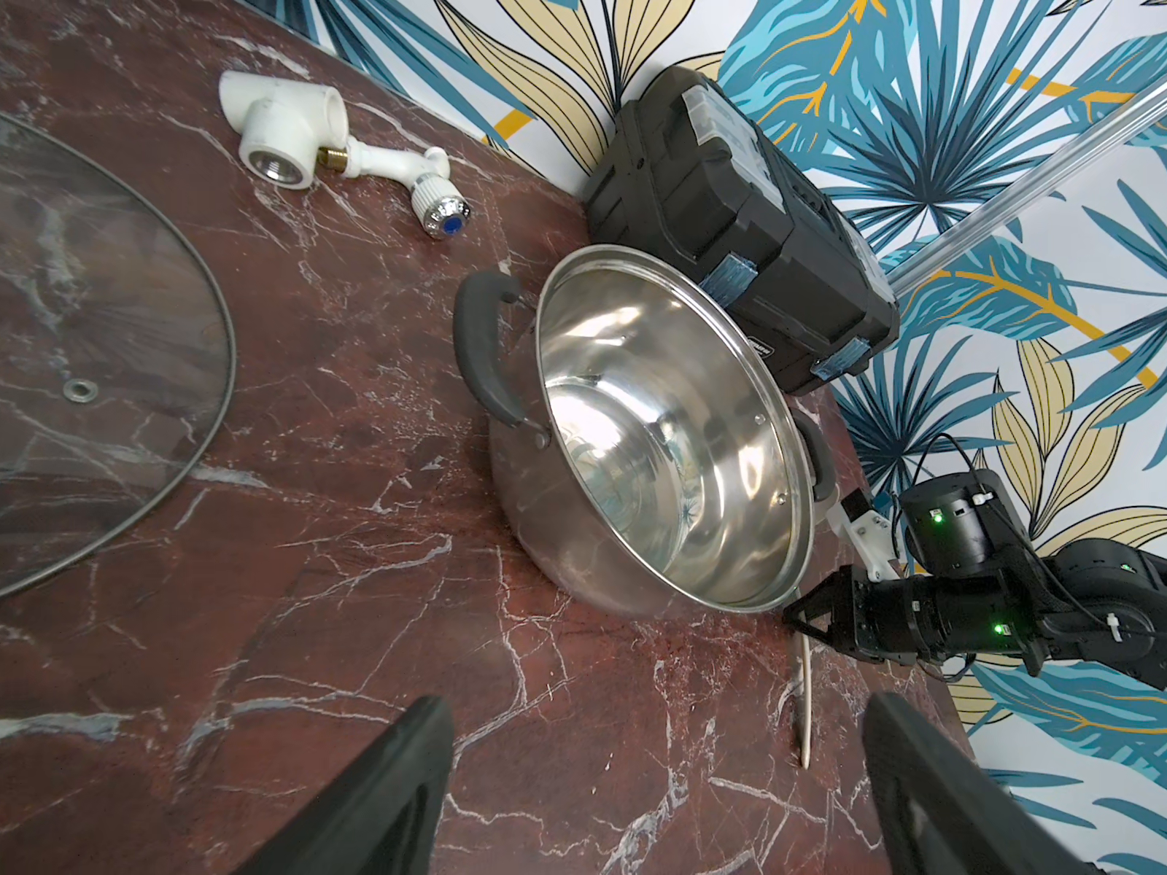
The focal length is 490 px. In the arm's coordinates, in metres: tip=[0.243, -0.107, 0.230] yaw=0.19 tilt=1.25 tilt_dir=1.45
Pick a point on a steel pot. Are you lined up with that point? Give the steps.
Steel pot: at (661, 484)
Where the gripper would land, going straight down: (329, 788)
Offset right in the picture ≈ 0.194 m
Offset up in the picture ≈ 0.231 m
Picture right, in the arm's axes = (cos(yaw), sin(yaw)) = (cos(0.19), sin(0.19)) = (0.982, 0.189)
Picture up, in the arm's axes = (-sin(yaw), cos(yaw)) = (-0.189, 0.982)
Move = offset right × picture right + offset up × picture up = 0.194 × (0.982, 0.189) + 0.231 × (-0.189, 0.982) = (0.147, 0.264) m
Target = tip + move = (0.243, -0.107) + (0.147, 0.264) = (0.390, 0.157) m
Distance to move = √(0.147² + 0.264²) = 0.302 m
Lined up (within 0.02 m)? 0.302 ≥ 0.02, so no
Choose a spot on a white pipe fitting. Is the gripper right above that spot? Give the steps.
White pipe fitting: at (287, 117)
Where the gripper would land, going straight down: (329, 788)
Offset right in the picture ≈ -0.157 m
Offset up in the picture ≈ 0.315 m
Picture right, in the arm's axes = (cos(yaw), sin(yaw)) = (cos(0.19), sin(0.19)) = (0.982, 0.189)
Picture up, in the arm's axes = (-sin(yaw), cos(yaw)) = (-0.189, 0.982)
Move = offset right × picture right + offset up × picture up = -0.157 × (0.982, 0.189) + 0.315 × (-0.189, 0.982) = (-0.214, 0.280) m
Target = tip + move = (0.243, -0.107) + (-0.214, 0.280) = (0.029, 0.173) m
Distance to move = √((-0.214)² + 0.280²) = 0.352 m
Lined up (within 0.02 m)? 0.352 ≥ 0.02, so no
